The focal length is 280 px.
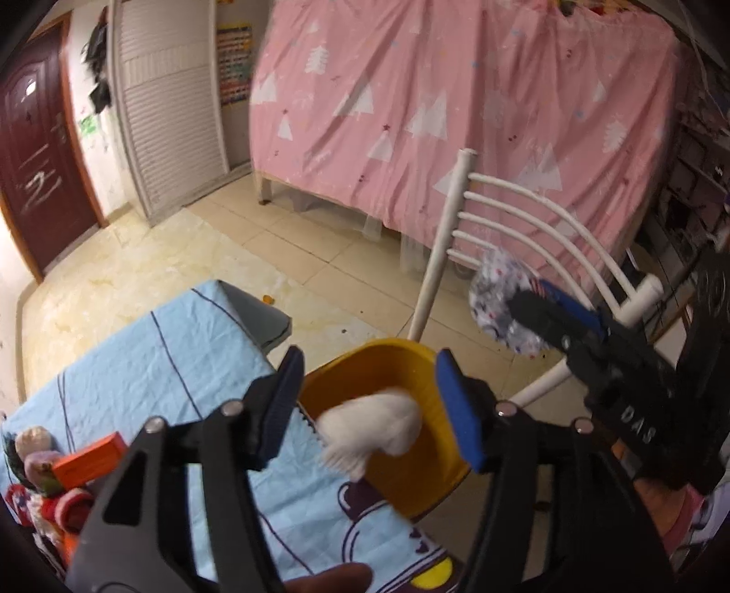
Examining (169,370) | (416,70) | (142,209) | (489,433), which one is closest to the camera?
(489,433)

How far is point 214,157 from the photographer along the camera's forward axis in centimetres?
175.8

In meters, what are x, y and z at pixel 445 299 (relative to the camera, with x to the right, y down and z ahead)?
(0.358, 0.052, 1.291)

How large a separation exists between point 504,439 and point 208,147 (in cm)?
230.2

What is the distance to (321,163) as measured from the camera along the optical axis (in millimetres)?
1315

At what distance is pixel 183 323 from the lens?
0.235 m

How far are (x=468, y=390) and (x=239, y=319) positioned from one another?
23.0 centimetres

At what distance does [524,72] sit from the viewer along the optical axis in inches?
28.15

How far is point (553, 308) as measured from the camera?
4.71 inches

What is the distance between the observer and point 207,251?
1.421m

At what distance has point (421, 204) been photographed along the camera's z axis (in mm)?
1148

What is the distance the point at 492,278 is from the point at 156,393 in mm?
276

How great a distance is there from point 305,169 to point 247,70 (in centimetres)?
125.0

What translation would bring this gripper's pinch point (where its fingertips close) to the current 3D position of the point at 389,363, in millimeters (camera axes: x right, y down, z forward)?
(31, 76, 276)

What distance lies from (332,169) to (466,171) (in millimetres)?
1053

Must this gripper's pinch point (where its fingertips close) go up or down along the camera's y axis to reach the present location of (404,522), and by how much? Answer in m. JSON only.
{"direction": "down", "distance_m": 0.129}

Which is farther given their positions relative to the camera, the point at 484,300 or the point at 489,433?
the point at 484,300

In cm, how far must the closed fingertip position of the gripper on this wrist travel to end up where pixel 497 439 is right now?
7.4

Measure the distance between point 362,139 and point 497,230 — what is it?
0.985 metres

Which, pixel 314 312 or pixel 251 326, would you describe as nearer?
pixel 251 326

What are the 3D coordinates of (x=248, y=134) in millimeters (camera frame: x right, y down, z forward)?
(-1010, -1288, 1944)

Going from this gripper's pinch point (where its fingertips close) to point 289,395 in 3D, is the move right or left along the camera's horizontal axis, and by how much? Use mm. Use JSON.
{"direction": "left", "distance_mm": 29}

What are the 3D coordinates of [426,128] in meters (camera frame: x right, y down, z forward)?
(0.235, -0.656, 1.011)

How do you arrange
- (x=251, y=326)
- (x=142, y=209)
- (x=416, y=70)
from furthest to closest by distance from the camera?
(x=142, y=209) > (x=416, y=70) > (x=251, y=326)

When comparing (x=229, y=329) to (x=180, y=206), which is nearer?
(x=229, y=329)

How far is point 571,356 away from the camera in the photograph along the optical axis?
0.335ft

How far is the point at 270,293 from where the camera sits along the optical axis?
1256mm
